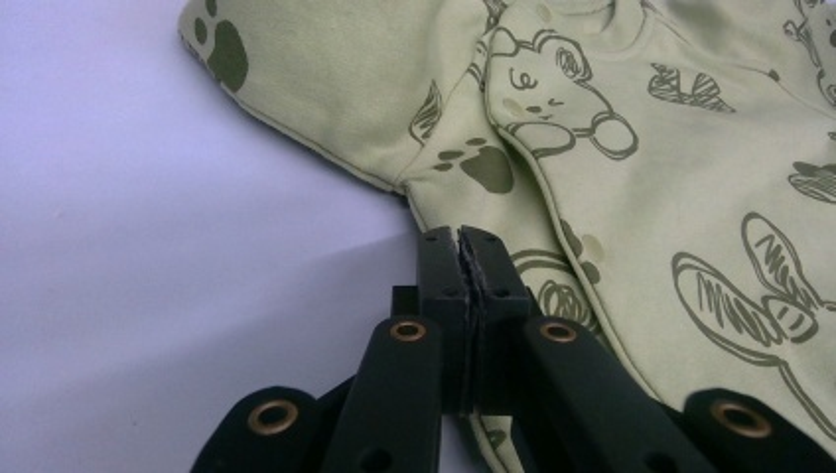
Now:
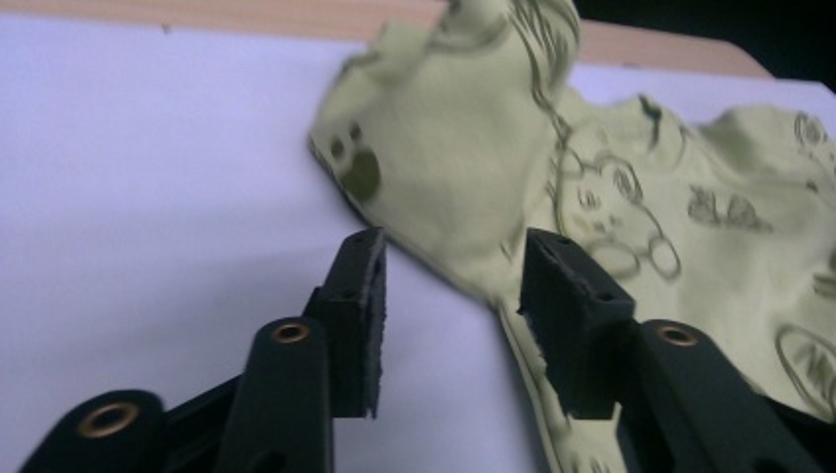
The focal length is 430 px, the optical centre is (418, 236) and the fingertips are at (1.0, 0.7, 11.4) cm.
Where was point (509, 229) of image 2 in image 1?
[416, 109]
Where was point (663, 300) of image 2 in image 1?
[607, 179]
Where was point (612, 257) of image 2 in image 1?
[545, 136]
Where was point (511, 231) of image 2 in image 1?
[419, 111]
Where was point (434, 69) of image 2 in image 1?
out of view
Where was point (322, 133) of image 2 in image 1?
[187, 16]
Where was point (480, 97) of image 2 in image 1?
out of view
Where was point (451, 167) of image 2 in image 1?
[326, 34]
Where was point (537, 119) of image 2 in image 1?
out of view
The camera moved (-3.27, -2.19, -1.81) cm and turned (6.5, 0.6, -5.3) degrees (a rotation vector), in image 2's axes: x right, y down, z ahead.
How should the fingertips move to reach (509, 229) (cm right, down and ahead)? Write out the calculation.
Match in image 1: (416, 109)
Lens distortion: small
With the camera's turn undone = (416, 109) rotated by (-6.5, -0.6, 5.3) degrees = (421, 161)
Disparity in x = 421 - 509 = -88 px
Pixels from centre = 421 - 418 = 3 px
Depth = (focal length * move right - pixels from centre * move ahead) / disparity = (430 * (-3.27) - 3 * (-1.81)) / (-88) = (-1406.1 - (-5.43)) / (-88) = -1400.67 / (-88) = 15.9 cm
Right of the camera = (x - centre x) * depth / focal length = (509 - 418) * 15.9 / 430 = 3.4 cm
Down from the camera = (y - centre y) * depth / focal length = (229 - 236) * 15.9 / 430 = -0.3 cm
Offset = (right, down, depth) - fingertips = (3.4, -0.3, 15.9) - (1.0, 0.7, 11.4) = (2.4, -1.0, 4.5) cm
Between the fingers? no
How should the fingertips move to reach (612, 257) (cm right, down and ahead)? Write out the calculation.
Match in image 1: (545, 136)
Lens distortion: small
With the camera's turn undone = (545, 136) rotated by (-6.5, -0.6, 5.3) degrees = (544, 198)
Disparity in x = 544 - 612 = -68 px
Pixels from centre = 544 - 418 = 126 px
Depth = (focal length * move right - pixels from centre * move ahead) / disparity = (430 * (-3.27) - 126 * (-1.81)) / (-68) = (-1406.1 - (-228.06)) / (-68) = -1178.04 / (-68) = 17.3 cm
Right of the camera = (x - centre x) * depth / focal length = (612 - 418) * 17.3 / 430 = 7.8 cm
Down from the camera = (y - centre y) * depth / focal length = (257 - 236) * 17.3 / 430 = 0.8 cm
Offset = (right, down, depth) - fingertips = (7.8, 0.8, 17.3) - (1.0, 0.7, 11.4) = (6.8, 0.1, 5.9) cm
Between the fingers? no
